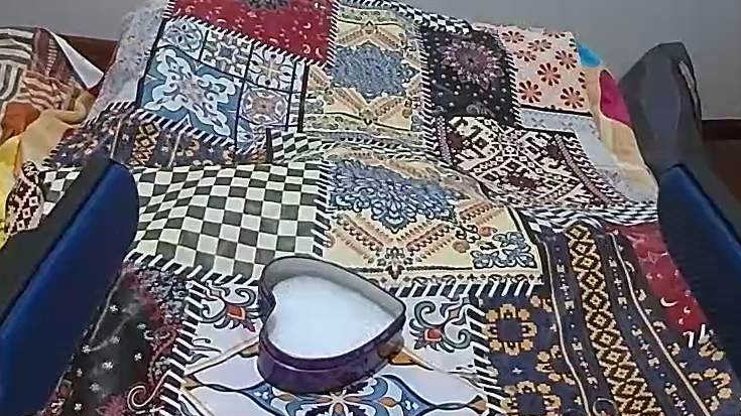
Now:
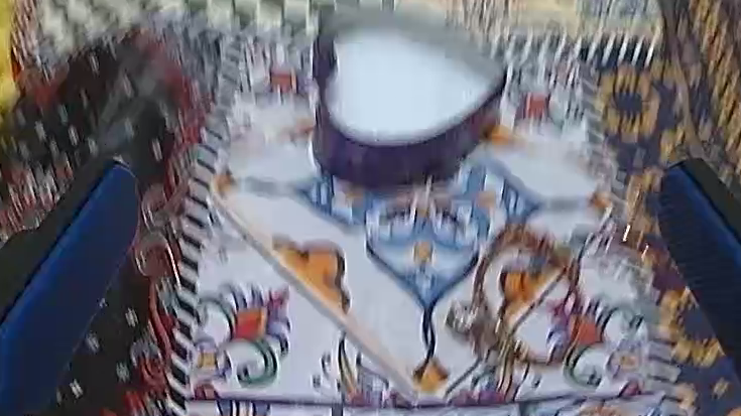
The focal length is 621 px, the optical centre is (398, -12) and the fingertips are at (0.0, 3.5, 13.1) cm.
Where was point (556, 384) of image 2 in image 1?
out of view
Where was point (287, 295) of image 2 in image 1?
out of view
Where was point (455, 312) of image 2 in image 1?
out of view
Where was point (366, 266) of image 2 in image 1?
out of view
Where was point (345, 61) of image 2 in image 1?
[282, 302]
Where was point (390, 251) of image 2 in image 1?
out of view
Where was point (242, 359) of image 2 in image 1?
out of view
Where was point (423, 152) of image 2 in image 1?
[341, 367]
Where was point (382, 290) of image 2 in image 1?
out of view
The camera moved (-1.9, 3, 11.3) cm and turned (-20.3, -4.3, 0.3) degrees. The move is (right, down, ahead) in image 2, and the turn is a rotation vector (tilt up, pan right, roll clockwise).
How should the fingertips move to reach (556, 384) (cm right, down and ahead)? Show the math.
In image 1: out of view, so can't triangulate
Estimated depth ≈ 19.9 cm
Right of the camera ≈ 6.1 cm
Down from the camera ≈ 15.3 cm
From the fingertips = (right, down, depth) - fingertips = (6.1, 15.3, 19.9) - (0.0, 3.5, 13.1) = (6.1, 11.8, 6.8) cm
Is that point where the fingertips would close? no
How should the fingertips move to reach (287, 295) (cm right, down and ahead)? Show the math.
In image 1: out of view, so can't triangulate
Estimated depth ≈ 22.1 cm
Right of the camera ≈ -4.4 cm
Down from the camera ≈ 12.1 cm
From the fingertips = (right, down, depth) - fingertips = (-4.4, 12.1, 22.1) - (0.0, 3.5, 13.1) = (-4.4, 8.6, 9.0) cm
Is that point where the fingertips would close? no
